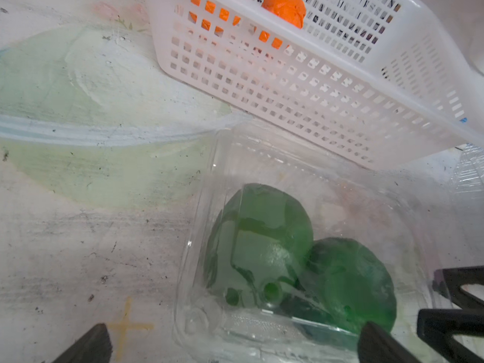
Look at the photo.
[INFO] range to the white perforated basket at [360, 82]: 19.4 centimetres
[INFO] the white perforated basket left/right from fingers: 9.3 centimetres right
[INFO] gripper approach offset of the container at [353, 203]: 17.0 centimetres
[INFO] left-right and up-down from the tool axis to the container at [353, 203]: 11.9 centimetres right, 3.8 centimetres down
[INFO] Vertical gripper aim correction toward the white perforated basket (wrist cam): up
